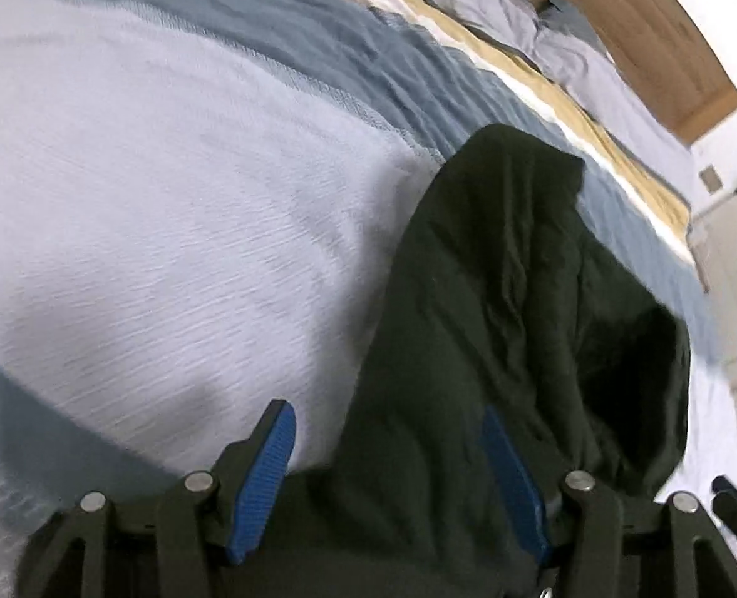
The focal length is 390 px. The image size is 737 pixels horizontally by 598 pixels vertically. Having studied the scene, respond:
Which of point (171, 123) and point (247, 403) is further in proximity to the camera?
point (171, 123)

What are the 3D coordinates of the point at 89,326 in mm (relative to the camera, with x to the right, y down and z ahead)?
(-133, 12, 147)

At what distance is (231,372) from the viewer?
0.576 ft

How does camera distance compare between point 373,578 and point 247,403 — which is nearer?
point 373,578

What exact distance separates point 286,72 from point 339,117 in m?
0.070

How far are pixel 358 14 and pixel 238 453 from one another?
52.8cm

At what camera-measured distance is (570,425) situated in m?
0.150

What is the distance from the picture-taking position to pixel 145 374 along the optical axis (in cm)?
15.4

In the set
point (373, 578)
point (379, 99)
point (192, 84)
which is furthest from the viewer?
point (379, 99)

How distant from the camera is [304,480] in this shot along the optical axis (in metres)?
0.161

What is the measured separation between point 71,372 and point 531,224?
225mm

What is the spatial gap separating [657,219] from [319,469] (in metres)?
0.924

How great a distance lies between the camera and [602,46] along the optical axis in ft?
2.492

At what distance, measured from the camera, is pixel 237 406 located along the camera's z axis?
0.170m

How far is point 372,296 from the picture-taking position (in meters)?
0.228

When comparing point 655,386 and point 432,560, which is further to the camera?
point 655,386

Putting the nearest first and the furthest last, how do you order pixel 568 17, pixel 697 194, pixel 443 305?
pixel 443 305
pixel 568 17
pixel 697 194

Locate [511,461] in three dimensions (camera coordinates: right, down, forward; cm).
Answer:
(3.4, 3.9, 8.3)

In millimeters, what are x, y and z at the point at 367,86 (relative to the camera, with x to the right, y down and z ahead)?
(-3, -207, 336)

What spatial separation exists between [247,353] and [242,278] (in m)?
0.040

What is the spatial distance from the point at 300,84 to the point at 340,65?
0.235 ft

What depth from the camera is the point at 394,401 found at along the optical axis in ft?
0.524

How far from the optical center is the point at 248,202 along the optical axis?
21.9 centimetres
